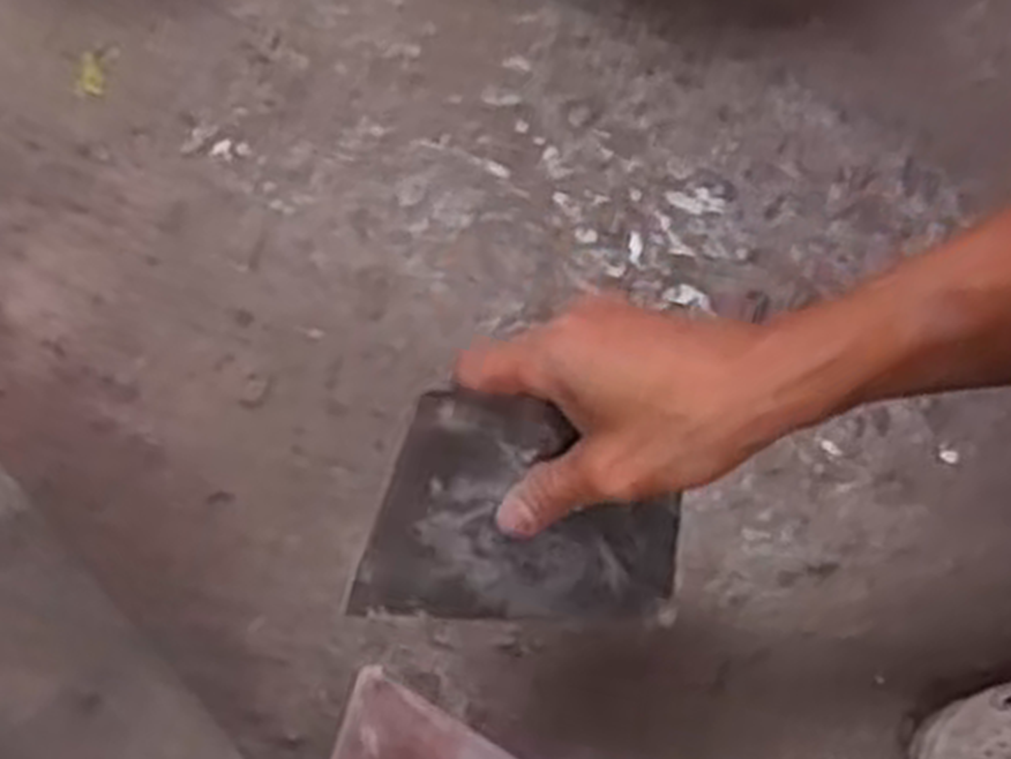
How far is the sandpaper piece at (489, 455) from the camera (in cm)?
55.7
